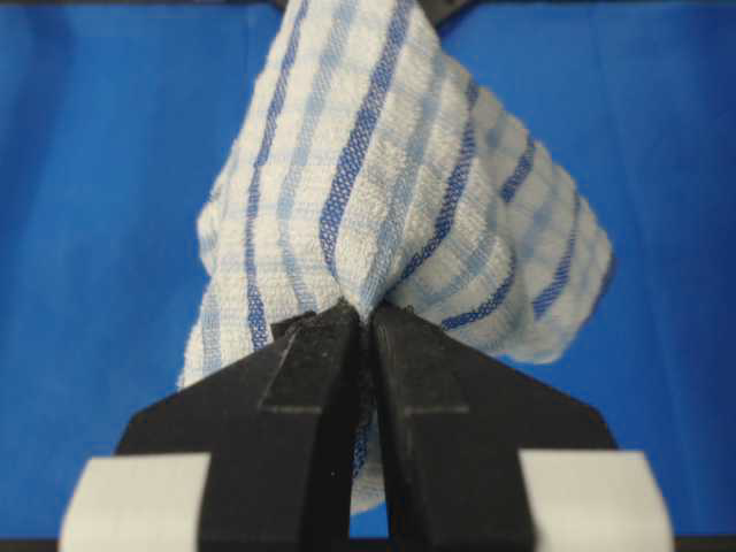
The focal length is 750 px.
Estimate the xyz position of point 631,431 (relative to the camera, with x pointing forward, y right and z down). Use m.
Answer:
(0.417, 0.150, 0.081)

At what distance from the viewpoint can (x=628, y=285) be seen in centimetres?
45.6

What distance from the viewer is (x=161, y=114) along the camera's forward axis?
1.663 ft

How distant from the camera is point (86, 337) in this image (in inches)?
16.96

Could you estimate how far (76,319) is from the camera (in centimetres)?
43.6

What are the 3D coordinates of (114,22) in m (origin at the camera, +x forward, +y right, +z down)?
(0.535, -0.178, -0.189)

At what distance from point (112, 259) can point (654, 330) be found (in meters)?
0.329

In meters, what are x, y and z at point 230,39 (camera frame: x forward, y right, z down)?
(0.538, -0.096, -0.178)

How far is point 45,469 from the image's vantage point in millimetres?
393

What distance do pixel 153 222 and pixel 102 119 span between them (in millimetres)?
93

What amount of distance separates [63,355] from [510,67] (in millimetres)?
341

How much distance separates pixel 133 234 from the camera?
0.464m

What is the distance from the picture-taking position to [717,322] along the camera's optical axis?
431mm

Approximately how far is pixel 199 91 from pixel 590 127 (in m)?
0.266

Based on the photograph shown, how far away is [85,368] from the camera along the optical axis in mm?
422

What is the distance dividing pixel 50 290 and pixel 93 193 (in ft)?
0.231

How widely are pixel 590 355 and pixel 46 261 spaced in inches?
12.99

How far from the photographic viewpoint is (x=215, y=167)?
1.581ft
